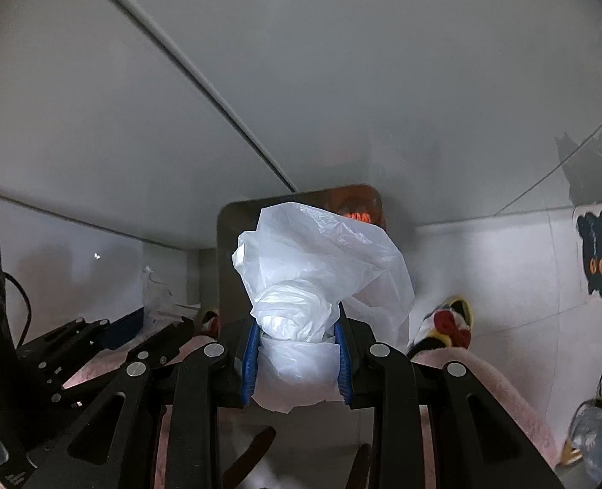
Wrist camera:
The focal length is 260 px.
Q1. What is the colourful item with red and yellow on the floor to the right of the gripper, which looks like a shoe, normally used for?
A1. A shoe is worn to cover and protect the foot.

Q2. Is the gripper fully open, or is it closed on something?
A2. Closed on something

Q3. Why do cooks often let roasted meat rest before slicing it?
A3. Resting helps the meat keep more of its juices when it is cut.

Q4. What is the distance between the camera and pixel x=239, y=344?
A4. Estimated at 0.081 m.

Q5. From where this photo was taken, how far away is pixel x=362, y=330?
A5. The camera is 0.090 m from pixel x=362, y=330.

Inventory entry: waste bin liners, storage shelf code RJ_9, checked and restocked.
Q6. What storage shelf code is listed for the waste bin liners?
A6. RJ_9

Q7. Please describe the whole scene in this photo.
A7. A black gripper with blue pads on its fingers has a crumpled white plastic bag between them. Behind it are pale grey panels, a dark tray-like surface and a light tiled floor. Parts of something pink and a colourful shoe can be seen lower down.

